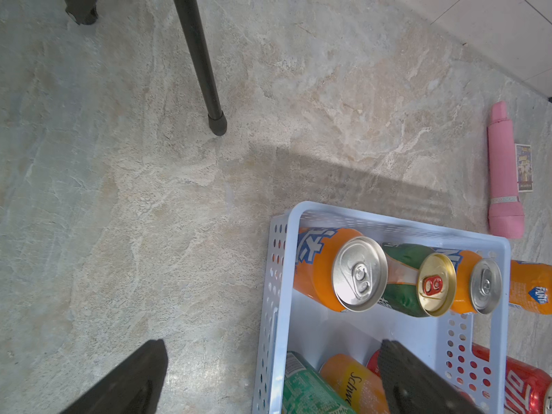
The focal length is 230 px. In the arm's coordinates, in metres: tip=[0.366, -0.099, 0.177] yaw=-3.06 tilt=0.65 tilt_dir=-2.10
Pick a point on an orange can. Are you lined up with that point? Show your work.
Orange can: pixel (341, 268)
Going straight down, the gripper lands at: (212, 276)
Gap right in the picture ≈ 0.078 m
Gap up in the picture ≈ 0.018 m
Picture right, in the arm's axes = (cos(yaw), sin(yaw)) = (cos(-3.06), sin(-3.06)) = (-0.997, -0.082)
Picture up, in the arm's axes = (-sin(yaw), cos(yaw)) = (0.082, -0.997)
Move = gap right × picture right + gap up × picture up = 0.078 × (-0.997, -0.082) + 0.018 × (0.082, -0.997) = (-0.076, -0.024) m
Target = tip + move = (0.366, -0.099) + (-0.076, -0.024) = (0.290, -0.123) m
Length of the move = √((-0.076)² + (-0.024)²) = 0.080 m
Lined up (within 0.02 m)? 0.080 ≥ 0.02, so no
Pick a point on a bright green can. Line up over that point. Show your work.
Bright green can: pixel (422, 282)
Going straight down, the gripper lands at: (212, 276)
Gap right in the picture ≈ 0.163 m
Gap up in the picture ≈ 0.002 m
Picture right, in the arm's axes = (cos(yaw), sin(yaw)) = (cos(-3.06), sin(-3.06)) = (-0.997, -0.082)
Picture up, in the arm's axes = (-sin(yaw), cos(yaw)) = (0.082, -0.997)
Move = gap right × picture right + gap up × picture up = 0.163 × (-0.997, -0.082) + 0.002 × (0.082, -0.997) = (-0.162, -0.015) m
Target = tip + move = (0.366, -0.099) + (-0.162, -0.015) = (0.204, -0.114) m
Length of the move = √((-0.162)² + (-0.015)²) = 0.163 m
Lined up to begin with (within 0.02 m)? 0.163 ≥ 0.02, so no
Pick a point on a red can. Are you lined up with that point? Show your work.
Red can: pixel (534, 394)
Going straight down, the gripper lands at: (212, 276)
Gap right in the picture ≈ 0.388 m
Gap up in the picture ≈ -0.152 m
Picture right, in the arm's axes = (cos(yaw), sin(yaw)) = (cos(-3.06), sin(-3.06)) = (-0.997, -0.082)
Picture up, in the arm's axes = (-sin(yaw), cos(yaw)) = (0.082, -0.997)
Move = gap right × picture right + gap up × picture up = 0.388 × (-0.997, -0.082) + (-0.152) × (0.082, -0.997) = (-0.399, 0.120) m
Target = tip + move = (0.366, -0.099) + (-0.399, 0.120) = (-0.033, 0.021) m
Length of the move = √((-0.399)² + 0.120²) = 0.417 m
Lined up (within 0.02 m)? 0.417 ≥ 0.02, so no
